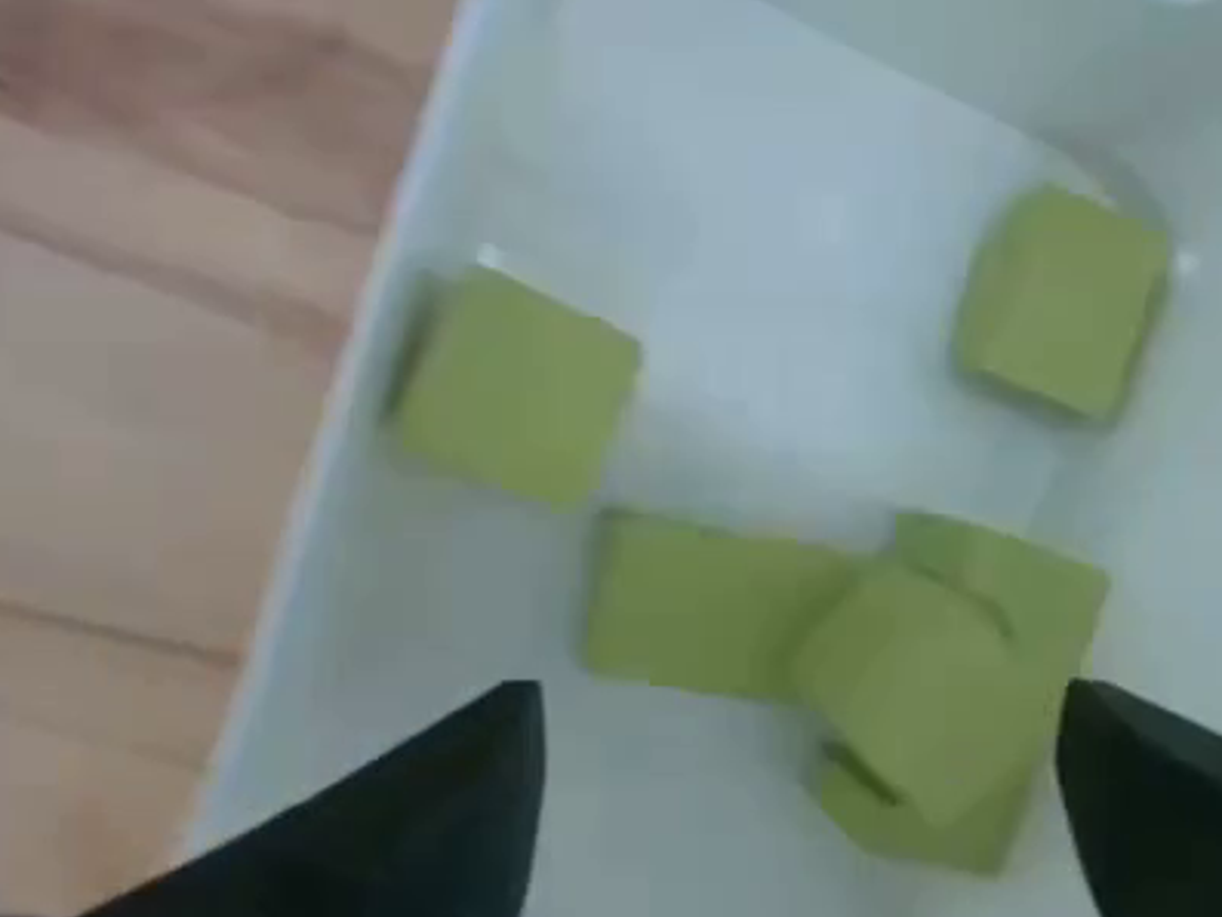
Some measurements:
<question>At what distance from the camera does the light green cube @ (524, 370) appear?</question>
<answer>Around 16.2 cm.</answer>
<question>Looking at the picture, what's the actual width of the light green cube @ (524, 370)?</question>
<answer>About 3.3 cm.</answer>
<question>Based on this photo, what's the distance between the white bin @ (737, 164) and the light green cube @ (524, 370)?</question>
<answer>Best guess: 6.0 cm.</answer>
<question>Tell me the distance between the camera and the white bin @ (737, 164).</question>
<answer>Around 18.5 cm.</answer>
